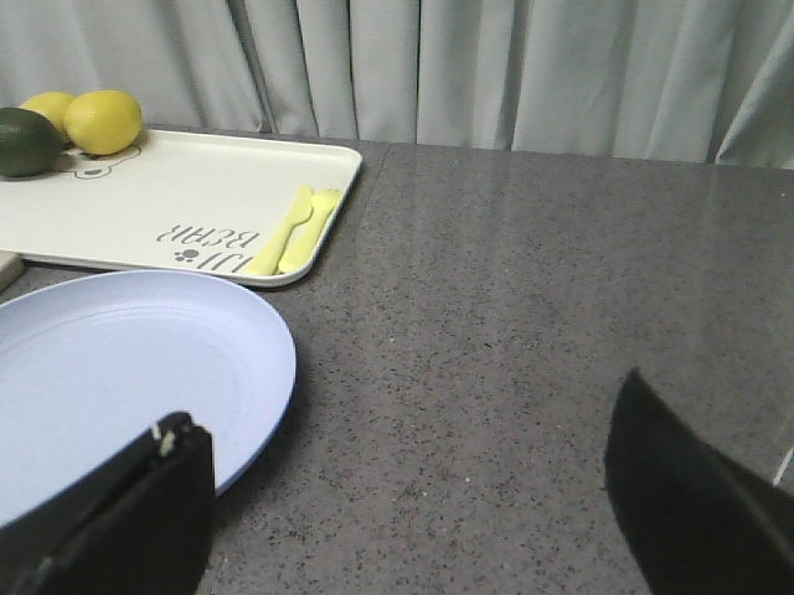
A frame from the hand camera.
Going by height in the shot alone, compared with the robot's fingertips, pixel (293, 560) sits lower.
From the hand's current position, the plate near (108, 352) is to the left.
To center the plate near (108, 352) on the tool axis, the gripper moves 19.4 centimeters left and 11.6 centimeters down.
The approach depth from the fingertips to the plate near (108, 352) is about 26.8 centimeters.
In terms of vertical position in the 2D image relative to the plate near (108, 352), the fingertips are further down.
